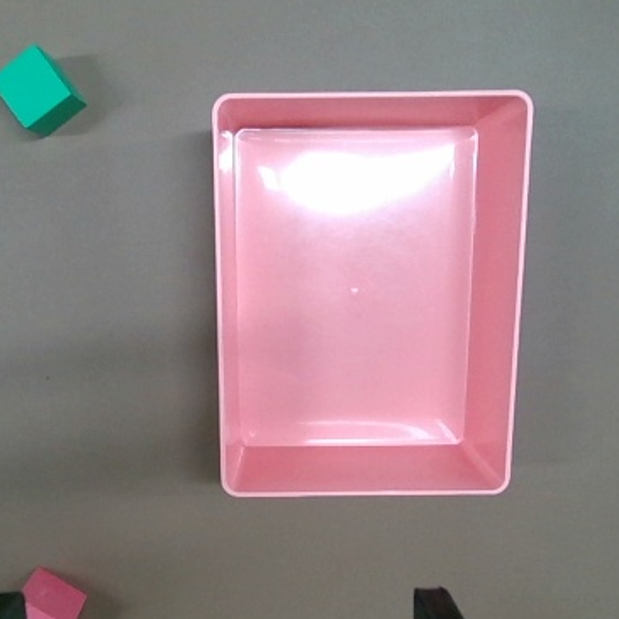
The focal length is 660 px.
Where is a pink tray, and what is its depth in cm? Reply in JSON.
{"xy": [372, 209], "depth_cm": 59.9}
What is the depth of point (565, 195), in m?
0.593
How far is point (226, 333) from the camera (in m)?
0.572
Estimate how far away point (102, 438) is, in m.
0.649
